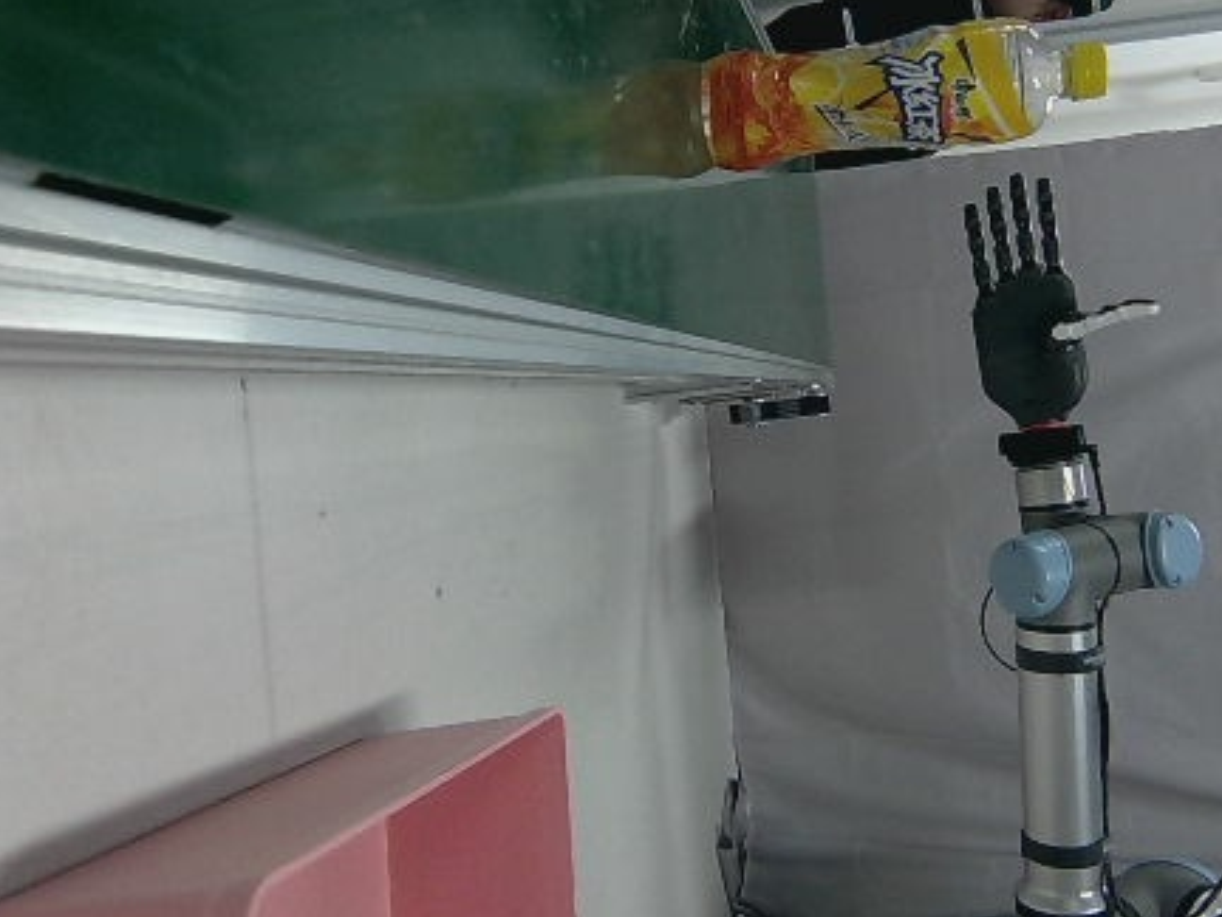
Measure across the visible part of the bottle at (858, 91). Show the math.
Physical size: about 5.6 cm
Opposite edges: (854, 50), (864, 149)
Size in the image = sqrt((864 - 854)^2 + (149 - 50)^2) = 100 px
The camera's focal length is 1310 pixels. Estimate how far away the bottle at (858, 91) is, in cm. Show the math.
Distance from the camera = focal length * physical size / size in the image = 1310 * 5.6 / 100 = 73.4 cm
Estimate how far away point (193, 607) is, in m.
0.543
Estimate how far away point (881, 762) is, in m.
1.725
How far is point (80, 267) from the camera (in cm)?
17.7
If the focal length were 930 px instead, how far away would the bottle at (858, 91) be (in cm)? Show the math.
Distance from the camera = focal length * physical size / size in the image = 930 * 5.6 / 100 = 52.1 cm
